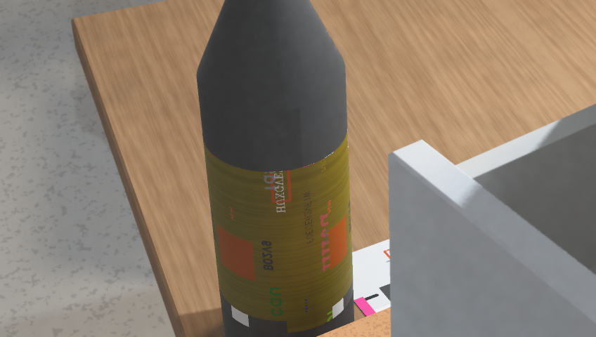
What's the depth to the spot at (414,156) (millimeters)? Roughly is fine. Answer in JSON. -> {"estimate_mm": 407}
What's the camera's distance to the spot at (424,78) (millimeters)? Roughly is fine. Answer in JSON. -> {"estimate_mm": 1061}
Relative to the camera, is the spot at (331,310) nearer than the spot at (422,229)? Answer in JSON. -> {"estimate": false}
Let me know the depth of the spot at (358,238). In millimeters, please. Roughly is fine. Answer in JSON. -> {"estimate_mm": 916}
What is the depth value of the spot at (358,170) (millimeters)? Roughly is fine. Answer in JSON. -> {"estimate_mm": 974}
